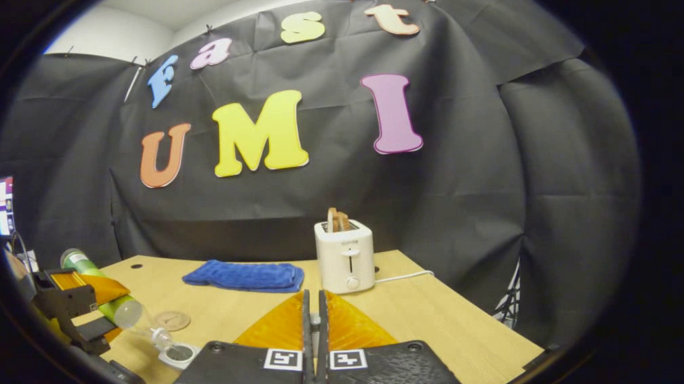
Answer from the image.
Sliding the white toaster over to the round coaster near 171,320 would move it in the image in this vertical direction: down.
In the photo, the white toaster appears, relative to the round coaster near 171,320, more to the right.
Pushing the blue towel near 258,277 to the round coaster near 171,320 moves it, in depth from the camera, closer
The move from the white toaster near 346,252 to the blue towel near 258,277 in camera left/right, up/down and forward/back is 21.6 centimetres left, 11.7 centimetres down and 10.3 centimetres forward.
